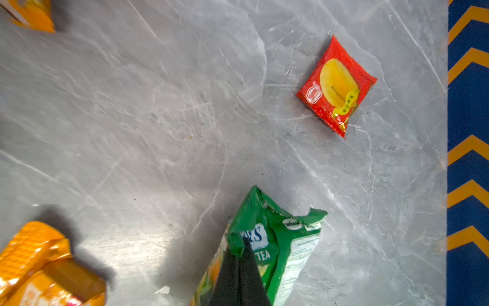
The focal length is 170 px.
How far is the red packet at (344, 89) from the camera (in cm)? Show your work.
Physical size ≈ 7.5 cm
Opposite edges: (314, 71), (362, 101)
Size in pixels = sqrt((362 - 314)^2 + (101 - 71)^2) = 57 px
Depth = focal length * physical size / size in pixels = 170 * 7.5 / 57 = 22.4 cm
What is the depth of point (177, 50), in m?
0.173
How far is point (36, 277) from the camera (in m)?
0.124
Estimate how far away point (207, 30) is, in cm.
18.3
